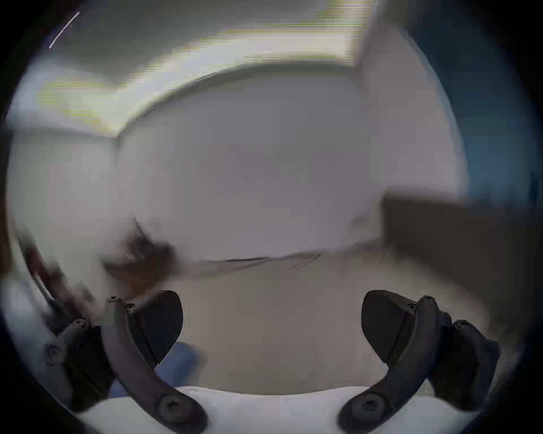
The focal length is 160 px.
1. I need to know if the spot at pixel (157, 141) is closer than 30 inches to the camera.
no
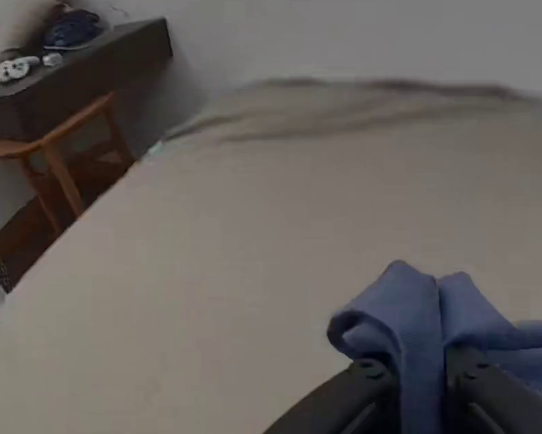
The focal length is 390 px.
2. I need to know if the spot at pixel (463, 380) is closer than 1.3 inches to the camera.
no
